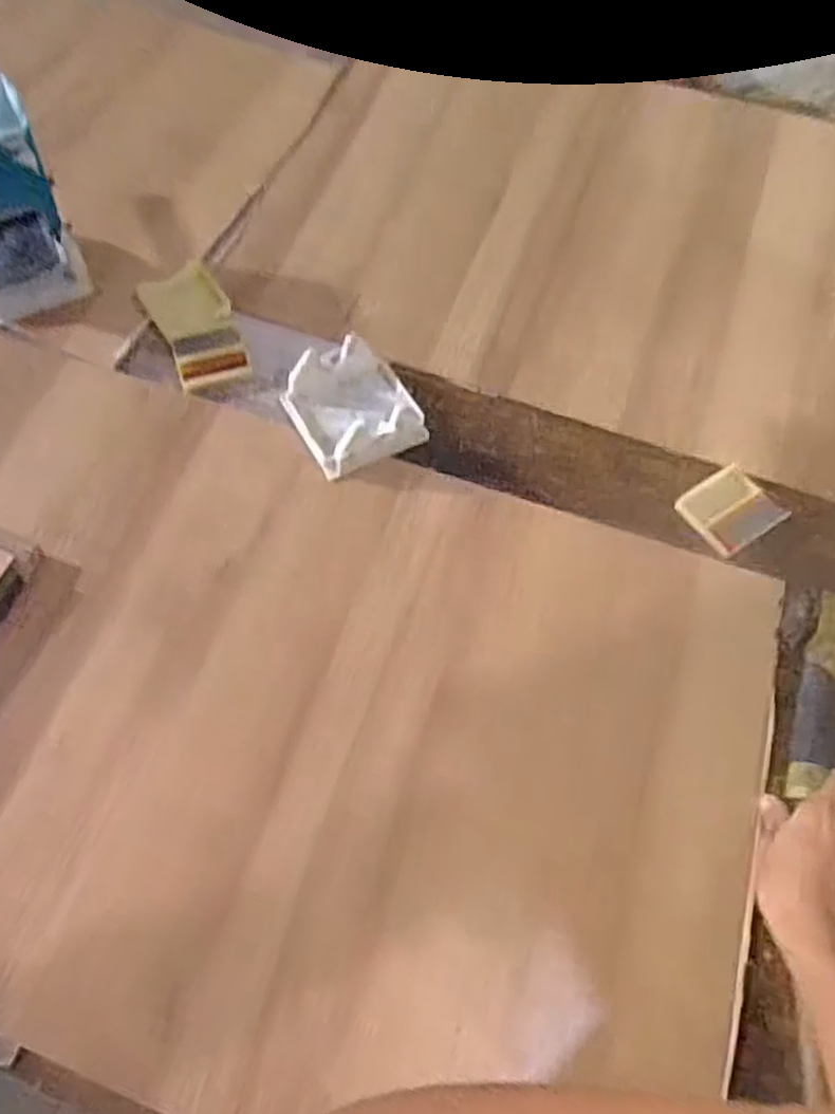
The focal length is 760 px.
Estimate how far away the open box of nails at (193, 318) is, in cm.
75.2
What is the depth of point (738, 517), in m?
0.67
